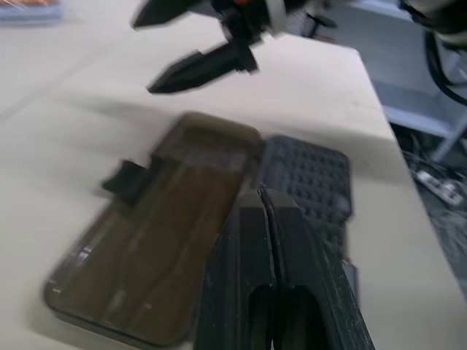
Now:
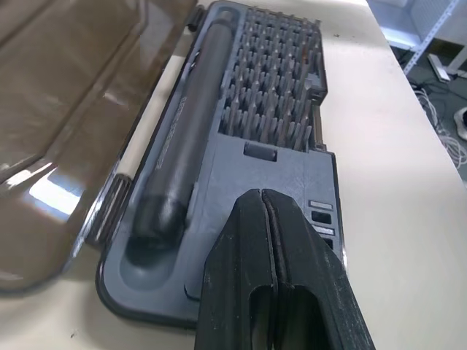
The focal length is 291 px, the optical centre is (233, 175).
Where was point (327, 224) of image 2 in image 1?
hidden
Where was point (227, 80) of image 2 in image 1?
hidden
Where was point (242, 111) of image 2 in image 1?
hidden
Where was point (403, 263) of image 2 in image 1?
out of view
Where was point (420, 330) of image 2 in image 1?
out of view
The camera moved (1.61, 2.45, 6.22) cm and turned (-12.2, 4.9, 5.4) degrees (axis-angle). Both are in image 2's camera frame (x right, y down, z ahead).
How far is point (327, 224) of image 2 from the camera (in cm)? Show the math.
Match in image 1: hidden, so can't triangulate
Depth: about 11.0 cm
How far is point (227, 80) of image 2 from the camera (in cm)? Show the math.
Match in image 1: hidden, so can't triangulate
Depth: about 14.9 cm
